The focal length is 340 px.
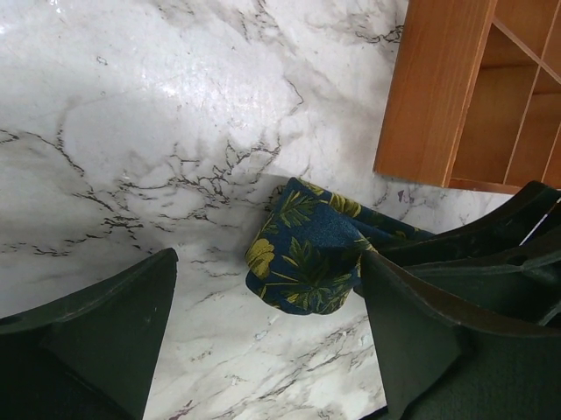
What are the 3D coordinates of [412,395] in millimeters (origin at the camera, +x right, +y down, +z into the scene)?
(34, 48, 90)

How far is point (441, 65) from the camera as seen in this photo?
0.623ft

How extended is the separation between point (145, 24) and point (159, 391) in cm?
16.6

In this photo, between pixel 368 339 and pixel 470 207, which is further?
pixel 470 207

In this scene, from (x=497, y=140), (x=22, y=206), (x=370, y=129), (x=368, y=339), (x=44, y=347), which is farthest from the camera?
(x=368, y=339)

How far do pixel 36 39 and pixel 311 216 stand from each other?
4.56 inches

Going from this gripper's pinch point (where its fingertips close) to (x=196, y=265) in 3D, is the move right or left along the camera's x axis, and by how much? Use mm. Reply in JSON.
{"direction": "left", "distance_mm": 35}

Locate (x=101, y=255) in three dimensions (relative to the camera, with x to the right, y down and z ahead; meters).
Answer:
(-0.073, 0.016, 0.137)

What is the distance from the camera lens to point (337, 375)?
0.270 meters

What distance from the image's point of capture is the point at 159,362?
6.56 inches

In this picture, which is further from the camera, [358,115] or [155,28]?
[358,115]

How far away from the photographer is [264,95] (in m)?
0.162

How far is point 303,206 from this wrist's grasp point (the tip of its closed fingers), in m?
0.029

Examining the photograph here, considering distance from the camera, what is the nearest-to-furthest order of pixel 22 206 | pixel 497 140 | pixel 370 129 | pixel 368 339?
pixel 22 206 → pixel 370 129 → pixel 497 140 → pixel 368 339

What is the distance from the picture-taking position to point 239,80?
0.153m

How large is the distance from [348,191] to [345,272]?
0.078m

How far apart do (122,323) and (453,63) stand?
19.9 centimetres

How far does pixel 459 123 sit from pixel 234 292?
151 mm

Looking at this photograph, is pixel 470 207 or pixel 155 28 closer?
pixel 155 28

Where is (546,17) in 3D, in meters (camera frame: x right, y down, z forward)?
(0.172, -0.128, 0.223)

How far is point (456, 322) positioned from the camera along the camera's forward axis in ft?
0.237

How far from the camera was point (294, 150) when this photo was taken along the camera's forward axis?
18.2 centimetres

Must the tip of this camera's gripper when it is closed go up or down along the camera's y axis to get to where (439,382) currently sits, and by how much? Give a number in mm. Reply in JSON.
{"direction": "down", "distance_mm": 18}

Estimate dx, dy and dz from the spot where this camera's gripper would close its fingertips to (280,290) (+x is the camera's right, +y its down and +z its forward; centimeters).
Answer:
(0.6, 1.5, 0.2)

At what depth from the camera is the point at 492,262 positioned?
0.553 feet

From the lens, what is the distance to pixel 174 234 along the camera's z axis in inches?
6.04

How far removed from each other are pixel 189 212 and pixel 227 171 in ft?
0.085
